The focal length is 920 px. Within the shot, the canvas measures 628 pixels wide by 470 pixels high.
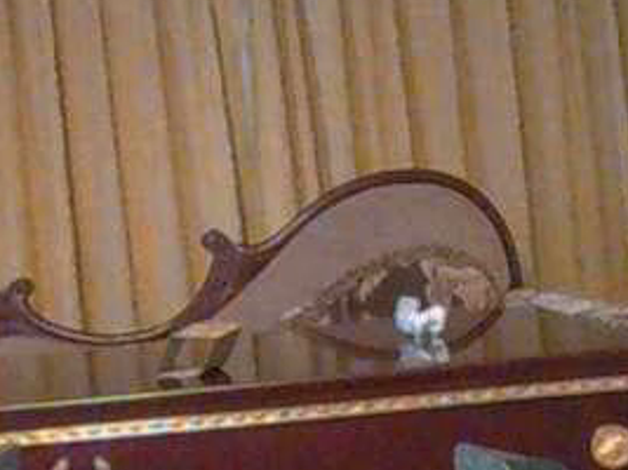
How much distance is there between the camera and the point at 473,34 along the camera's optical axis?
123.63 inches

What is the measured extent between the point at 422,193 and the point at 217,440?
170.7cm

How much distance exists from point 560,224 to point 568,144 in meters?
0.265

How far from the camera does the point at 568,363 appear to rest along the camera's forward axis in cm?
95.5

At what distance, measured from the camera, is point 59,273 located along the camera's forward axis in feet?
9.995

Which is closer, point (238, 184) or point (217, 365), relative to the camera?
point (217, 365)

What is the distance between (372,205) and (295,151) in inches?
24.10

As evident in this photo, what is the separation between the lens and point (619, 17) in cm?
316.9

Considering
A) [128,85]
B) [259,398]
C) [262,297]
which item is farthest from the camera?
[128,85]

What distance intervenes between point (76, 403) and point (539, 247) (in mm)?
2441

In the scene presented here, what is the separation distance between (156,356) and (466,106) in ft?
7.196

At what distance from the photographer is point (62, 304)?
10.000ft

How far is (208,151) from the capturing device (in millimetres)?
3054

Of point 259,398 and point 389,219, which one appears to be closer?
point 259,398

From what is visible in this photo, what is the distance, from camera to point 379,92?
3129 millimetres

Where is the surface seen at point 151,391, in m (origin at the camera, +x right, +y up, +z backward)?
(-0.172, -0.166, -0.962)

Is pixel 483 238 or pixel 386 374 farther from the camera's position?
pixel 483 238

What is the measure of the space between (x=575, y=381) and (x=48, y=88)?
2.467m

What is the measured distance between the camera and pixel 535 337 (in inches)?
42.59

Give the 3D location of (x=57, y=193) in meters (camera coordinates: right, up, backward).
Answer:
(-0.867, 0.140, -3.043)

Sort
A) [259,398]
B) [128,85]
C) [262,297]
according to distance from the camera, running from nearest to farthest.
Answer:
[259,398]
[262,297]
[128,85]

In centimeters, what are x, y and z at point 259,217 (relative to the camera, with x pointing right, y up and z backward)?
(-18.5, 5.8, -308.9)

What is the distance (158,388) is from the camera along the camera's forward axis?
959 millimetres
